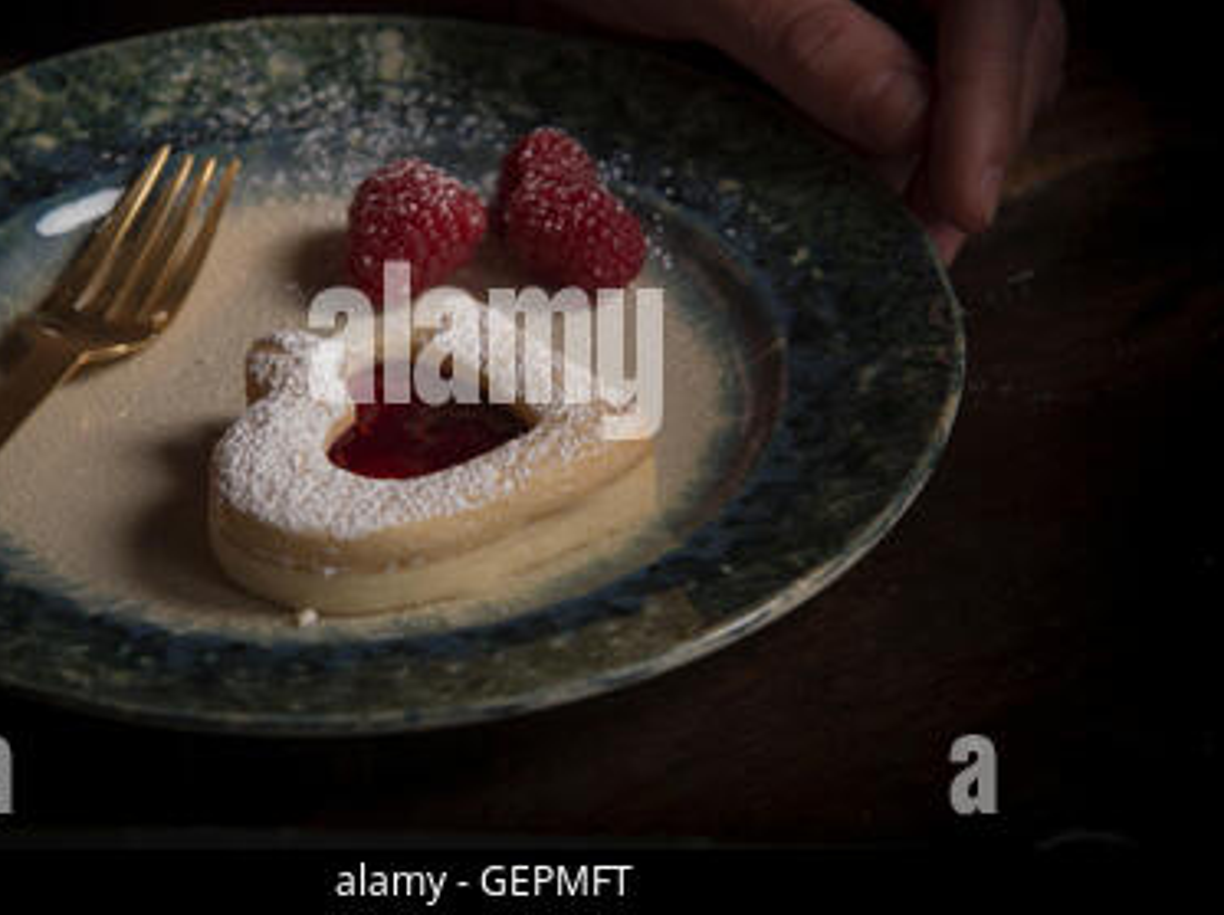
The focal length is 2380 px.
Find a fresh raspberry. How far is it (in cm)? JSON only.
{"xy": [411, 224], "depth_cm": 39.2}
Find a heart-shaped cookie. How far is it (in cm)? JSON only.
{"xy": [428, 513], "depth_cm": 34.1}
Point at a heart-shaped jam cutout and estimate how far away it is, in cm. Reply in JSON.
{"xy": [418, 434], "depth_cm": 37.1}
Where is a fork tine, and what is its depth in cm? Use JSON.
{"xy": [106, 234], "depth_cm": 40.9}
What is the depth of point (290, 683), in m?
0.319
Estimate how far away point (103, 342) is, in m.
0.387
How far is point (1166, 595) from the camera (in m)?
0.350
